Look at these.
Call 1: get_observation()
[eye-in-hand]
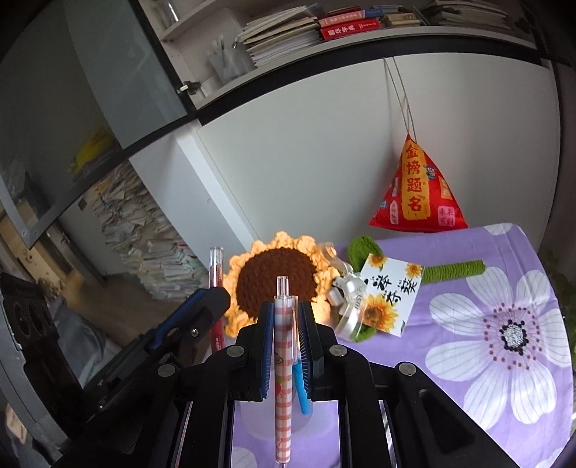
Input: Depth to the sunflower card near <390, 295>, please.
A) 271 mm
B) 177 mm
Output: A
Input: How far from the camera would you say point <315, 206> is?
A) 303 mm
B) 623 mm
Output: B
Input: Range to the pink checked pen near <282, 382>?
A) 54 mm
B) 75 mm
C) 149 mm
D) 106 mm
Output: D
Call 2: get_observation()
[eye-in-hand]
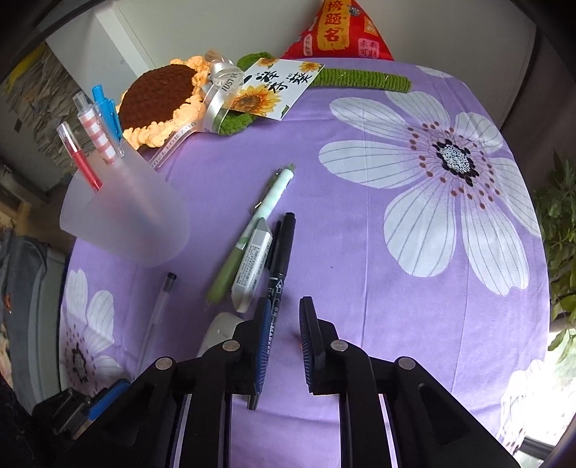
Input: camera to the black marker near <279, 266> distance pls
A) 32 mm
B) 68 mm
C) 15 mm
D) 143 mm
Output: D
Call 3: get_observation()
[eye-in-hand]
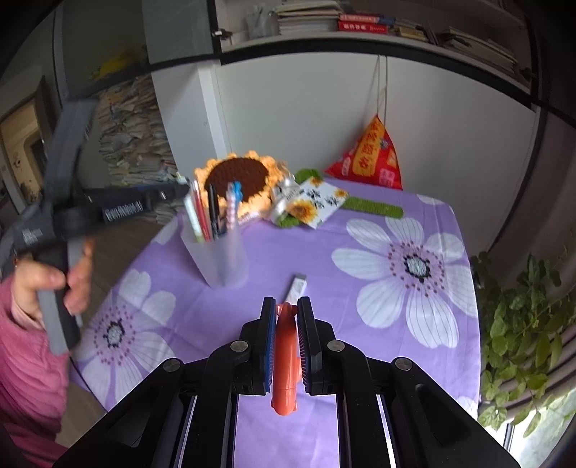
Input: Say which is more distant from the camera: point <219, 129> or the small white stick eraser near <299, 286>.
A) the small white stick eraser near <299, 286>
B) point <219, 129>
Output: B
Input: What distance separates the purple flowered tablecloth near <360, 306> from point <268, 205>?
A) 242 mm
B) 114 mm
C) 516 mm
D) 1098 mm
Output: A
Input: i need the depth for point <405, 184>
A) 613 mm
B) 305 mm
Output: A
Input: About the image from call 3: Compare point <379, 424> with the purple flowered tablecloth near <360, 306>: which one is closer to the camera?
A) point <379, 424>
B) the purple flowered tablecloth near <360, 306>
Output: A
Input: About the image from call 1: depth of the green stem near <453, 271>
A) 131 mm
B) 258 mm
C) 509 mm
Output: B
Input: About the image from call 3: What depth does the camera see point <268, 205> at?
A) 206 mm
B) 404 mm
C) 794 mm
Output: B
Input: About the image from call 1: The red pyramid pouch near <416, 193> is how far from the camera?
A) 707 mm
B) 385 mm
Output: B
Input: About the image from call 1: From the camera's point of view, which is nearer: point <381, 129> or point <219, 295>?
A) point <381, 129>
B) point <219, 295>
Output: B
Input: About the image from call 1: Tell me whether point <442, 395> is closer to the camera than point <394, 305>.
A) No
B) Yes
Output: B
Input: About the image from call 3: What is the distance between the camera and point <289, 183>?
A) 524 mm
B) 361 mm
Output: B
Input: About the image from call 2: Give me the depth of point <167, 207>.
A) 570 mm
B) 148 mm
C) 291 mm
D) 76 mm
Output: B
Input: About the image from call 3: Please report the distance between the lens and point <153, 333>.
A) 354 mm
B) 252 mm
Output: B
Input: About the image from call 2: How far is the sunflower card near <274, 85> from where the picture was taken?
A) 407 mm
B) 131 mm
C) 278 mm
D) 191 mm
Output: D
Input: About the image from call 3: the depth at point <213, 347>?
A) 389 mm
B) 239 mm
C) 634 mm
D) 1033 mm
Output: B
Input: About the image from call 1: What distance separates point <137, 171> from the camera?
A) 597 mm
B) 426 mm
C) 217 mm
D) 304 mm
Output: A
